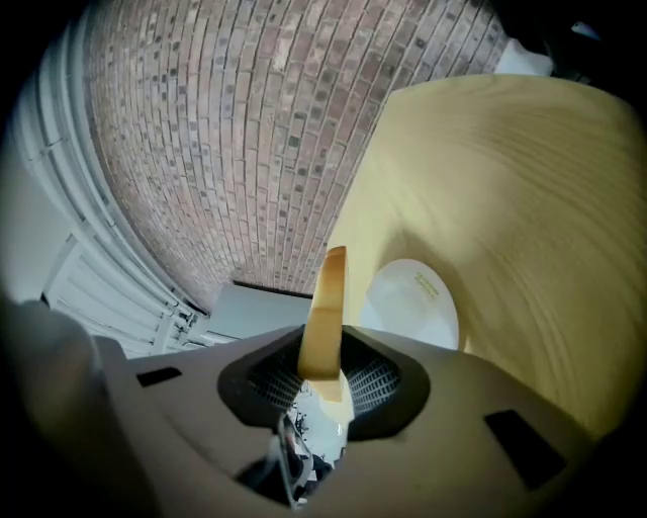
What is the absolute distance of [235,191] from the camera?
71.5 cm

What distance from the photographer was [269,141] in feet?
1.739

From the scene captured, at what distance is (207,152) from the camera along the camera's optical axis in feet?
1.758

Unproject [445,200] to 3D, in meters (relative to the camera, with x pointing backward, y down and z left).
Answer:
(-0.130, -0.057, -0.126)

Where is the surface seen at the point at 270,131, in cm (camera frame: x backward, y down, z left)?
(-49.7, -50.4, 21.9)

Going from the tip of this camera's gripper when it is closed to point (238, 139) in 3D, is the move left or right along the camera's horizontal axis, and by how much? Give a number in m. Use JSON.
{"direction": "left", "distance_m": 0.365}

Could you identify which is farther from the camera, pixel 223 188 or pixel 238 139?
pixel 223 188

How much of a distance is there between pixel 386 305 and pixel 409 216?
122 millimetres

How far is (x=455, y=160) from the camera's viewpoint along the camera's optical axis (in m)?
0.116

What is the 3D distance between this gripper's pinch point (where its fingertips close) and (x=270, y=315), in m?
1.471

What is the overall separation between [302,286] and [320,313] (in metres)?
1.472

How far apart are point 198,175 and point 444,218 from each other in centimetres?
101.1

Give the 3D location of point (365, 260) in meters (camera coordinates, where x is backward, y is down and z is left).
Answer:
(-0.292, 0.010, -0.080)

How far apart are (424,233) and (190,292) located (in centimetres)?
311.0

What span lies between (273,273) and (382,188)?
126.3 cm

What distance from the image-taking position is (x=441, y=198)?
5.36 inches

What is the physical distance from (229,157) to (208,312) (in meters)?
3.756

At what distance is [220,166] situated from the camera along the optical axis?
1.968ft

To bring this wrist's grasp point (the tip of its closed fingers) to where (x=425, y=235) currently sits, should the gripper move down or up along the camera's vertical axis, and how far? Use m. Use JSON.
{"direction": "up", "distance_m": 0.076}

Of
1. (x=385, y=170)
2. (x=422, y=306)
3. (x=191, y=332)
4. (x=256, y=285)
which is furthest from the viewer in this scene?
(x=191, y=332)

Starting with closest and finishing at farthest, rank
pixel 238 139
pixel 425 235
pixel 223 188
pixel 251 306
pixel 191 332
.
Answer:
pixel 425 235 → pixel 238 139 → pixel 223 188 → pixel 251 306 → pixel 191 332

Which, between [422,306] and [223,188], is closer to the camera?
[422,306]

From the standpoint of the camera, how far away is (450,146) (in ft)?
0.397

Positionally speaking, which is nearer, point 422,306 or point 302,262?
point 422,306

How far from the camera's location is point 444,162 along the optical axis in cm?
13.2

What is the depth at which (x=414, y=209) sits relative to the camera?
0.580 feet

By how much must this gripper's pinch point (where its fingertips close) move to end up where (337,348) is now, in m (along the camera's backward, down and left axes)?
(0.022, 0.004, -0.015)
